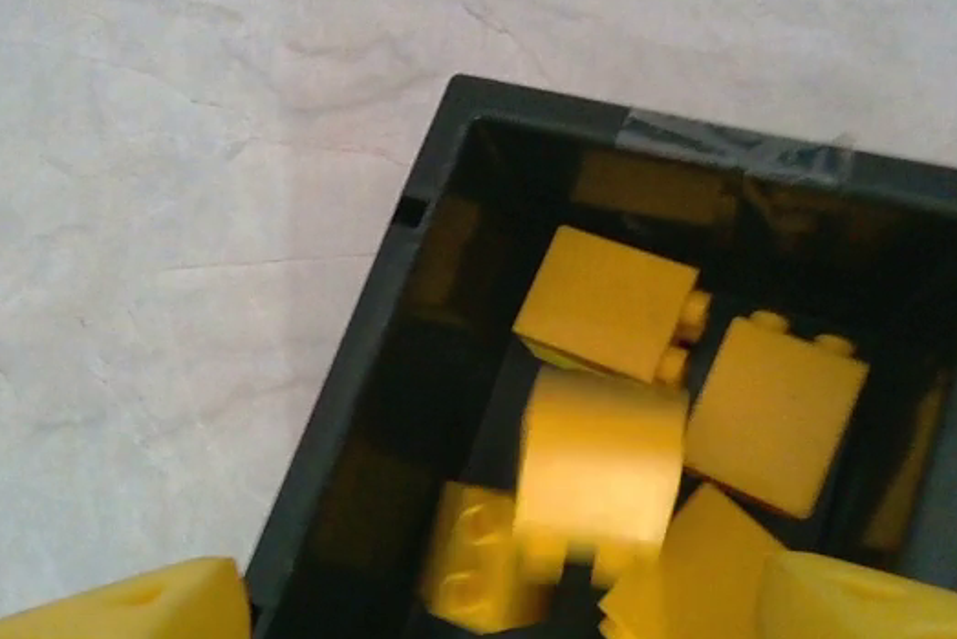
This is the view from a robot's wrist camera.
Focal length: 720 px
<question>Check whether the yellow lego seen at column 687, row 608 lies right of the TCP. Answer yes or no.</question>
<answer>yes</answer>
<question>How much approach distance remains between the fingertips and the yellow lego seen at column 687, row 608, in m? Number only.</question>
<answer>0.049</answer>
